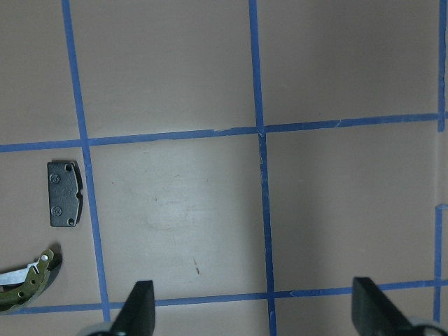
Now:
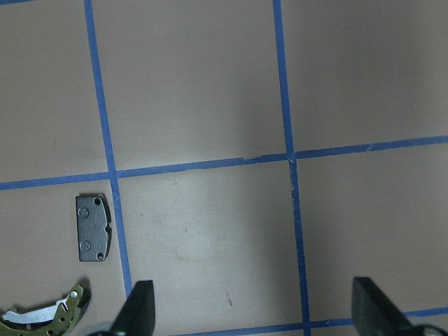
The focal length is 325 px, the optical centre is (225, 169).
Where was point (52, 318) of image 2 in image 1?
[24, 280]
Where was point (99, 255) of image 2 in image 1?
[70, 220]
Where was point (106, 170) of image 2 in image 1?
[78, 137]
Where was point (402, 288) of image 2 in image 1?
[365, 262]
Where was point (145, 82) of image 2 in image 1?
[118, 50]
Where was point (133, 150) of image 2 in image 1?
[105, 119]
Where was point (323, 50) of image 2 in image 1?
[295, 24]
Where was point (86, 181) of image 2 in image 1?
[58, 148]
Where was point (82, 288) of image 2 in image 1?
[53, 253]
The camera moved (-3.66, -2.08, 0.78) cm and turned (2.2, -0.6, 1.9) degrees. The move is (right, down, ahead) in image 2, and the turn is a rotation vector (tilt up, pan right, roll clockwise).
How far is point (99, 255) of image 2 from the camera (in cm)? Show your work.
In image 1: (70, 220)
Lens distortion: small
Corrected for the turn = (70, 220) rotated by (-2.2, 0.6, -1.9) degrees = (75, 238)
Disparity in x = 75 - 99 = -24 px
Pixels from centre = 75 - 225 = -150 px
Depth = (focal length * move right - pixels from centre * move ahead) / disparity = (325 * (-3.66) - (-150) * 0.78) / (-24) = (-1189.5 - (-117)) / (-24) = -1072.5 / (-24) = 44.7 cm
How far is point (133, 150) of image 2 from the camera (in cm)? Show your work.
In image 1: (105, 119)
Lens distortion: small
Corrected for the turn = (105, 119) rotated by (-2.2, 0.6, -1.9) degrees = (108, 136)
Disparity in x = 108 - 133 = -25 px
Pixels from centre = 108 - 225 = -117 px
Depth = (focal length * move right - pixels from centre * move ahead) / disparity = (325 * (-3.66) - (-117) * 0.78) / (-25) = (-1189.5 - (-91.26)) / (-25) = -1098.24 / (-25) = 43.9 cm
